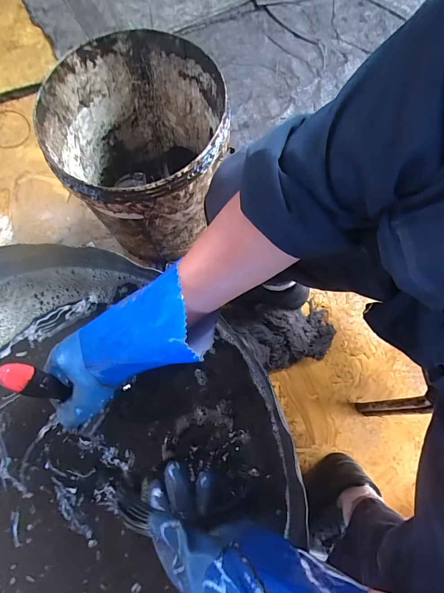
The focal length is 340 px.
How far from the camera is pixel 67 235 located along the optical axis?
78.1cm

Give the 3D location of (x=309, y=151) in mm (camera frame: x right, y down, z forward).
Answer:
(67, -111, 257)

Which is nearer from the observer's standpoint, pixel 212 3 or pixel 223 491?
pixel 223 491

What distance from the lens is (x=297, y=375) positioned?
0.730 metres

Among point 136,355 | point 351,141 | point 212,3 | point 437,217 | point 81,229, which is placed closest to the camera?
point 437,217

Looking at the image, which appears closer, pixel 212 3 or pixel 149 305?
pixel 149 305

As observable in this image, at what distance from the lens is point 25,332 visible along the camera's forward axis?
0.445 metres

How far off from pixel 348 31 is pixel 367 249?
0.770m

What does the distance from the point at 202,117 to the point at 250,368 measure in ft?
1.683

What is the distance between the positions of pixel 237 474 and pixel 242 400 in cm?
8.5

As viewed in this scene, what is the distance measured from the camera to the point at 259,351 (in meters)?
0.699

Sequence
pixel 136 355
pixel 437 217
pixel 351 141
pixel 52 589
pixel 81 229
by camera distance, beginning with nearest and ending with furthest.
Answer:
pixel 437 217 → pixel 351 141 → pixel 136 355 → pixel 52 589 → pixel 81 229

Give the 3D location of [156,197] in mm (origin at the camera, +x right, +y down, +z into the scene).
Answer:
(-100, -151, 514)

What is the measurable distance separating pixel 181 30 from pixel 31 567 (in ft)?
3.747

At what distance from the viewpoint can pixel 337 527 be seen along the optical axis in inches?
22.24

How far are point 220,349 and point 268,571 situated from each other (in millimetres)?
234

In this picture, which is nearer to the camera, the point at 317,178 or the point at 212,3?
the point at 317,178

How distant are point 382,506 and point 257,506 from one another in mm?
234

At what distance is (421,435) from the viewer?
69.4 centimetres

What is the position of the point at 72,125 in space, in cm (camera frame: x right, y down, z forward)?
(-27.6, -31.4, 61.8)

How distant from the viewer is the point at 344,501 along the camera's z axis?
0.565m

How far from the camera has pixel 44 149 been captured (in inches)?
20.29

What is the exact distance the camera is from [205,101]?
0.630 meters
